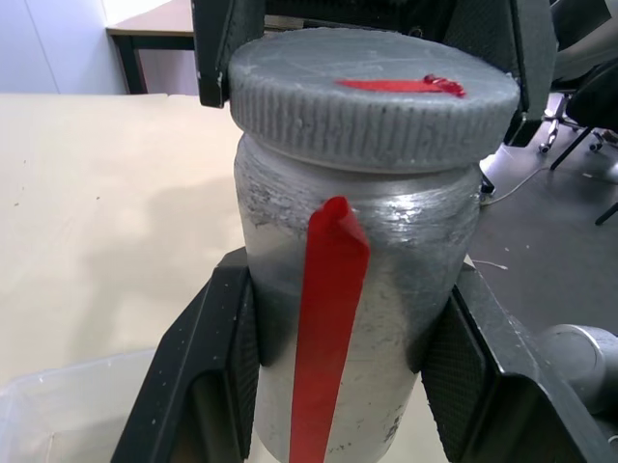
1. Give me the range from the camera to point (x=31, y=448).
About 209 millimeters.
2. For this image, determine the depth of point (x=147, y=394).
About 60 millimeters.
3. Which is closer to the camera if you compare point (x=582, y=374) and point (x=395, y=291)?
Point (x=395, y=291).
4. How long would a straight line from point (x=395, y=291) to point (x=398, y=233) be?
About 10 millimeters.
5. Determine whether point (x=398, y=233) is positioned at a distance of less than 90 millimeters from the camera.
Yep.
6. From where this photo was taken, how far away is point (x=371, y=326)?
About 66 millimeters.
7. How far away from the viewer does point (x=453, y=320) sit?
About 70 millimeters.
